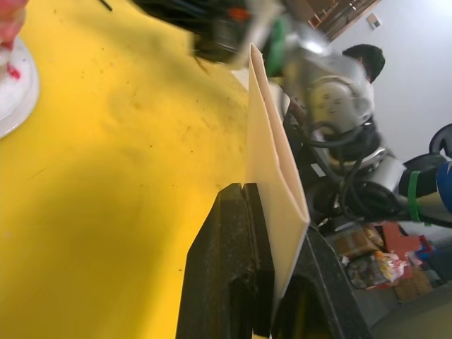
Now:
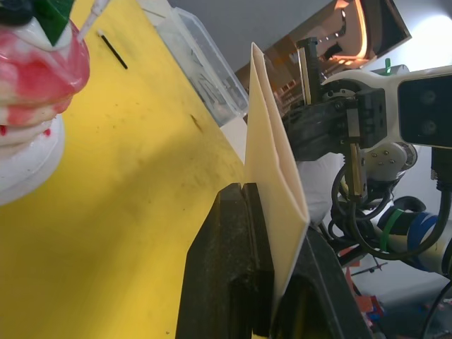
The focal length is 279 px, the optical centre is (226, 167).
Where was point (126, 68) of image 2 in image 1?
[111, 10]
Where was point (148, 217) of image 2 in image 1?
[150, 161]
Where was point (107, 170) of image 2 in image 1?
[98, 115]
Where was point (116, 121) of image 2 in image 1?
[104, 66]
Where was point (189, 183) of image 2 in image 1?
[197, 126]
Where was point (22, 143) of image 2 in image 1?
out of view
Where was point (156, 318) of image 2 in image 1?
[167, 258]
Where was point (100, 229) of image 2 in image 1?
[94, 173]
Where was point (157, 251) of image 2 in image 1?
[164, 194]
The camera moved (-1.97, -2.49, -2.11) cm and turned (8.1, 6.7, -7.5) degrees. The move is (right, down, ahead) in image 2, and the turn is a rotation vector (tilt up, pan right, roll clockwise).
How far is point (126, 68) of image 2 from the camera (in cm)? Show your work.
Same point in image 1: (111, 10)
Lens distortion: small
With the camera's turn undone = (111, 10) rotated by (-8.1, -6.7, 7.5) degrees = (100, 37)
Shift in y = 37 − 68 = -31 px
Pixels from centre = 37 − 167 = -130 px
Depth = (focal length × move down − pixels from centre × move ahead) / shift = (279 × (-2.49) − (-130) × (-2.11)) / (-31) = (-694.71 − 274.3) / (-31) = -969.01 / (-31) = 31.3 cm
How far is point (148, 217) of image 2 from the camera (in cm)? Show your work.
Same point in image 1: (150, 161)
Lens distortion: small
With the camera's turn undone = (150, 161) rotated by (-8.1, -6.7, 7.5) degrees = (112, 189)
Shift in x = 112 − 148 = -36 px
Pixels from centre = 112 − 226 = -114 px
Depth = (focal length × move right − pixels from centre × move ahead) / shift = (279 × (-1.97) − (-114) × (-2.11)) / (-36) = (-549.63 − 240.54) / (-36) = -790.17 / (-36) = 21.9 cm
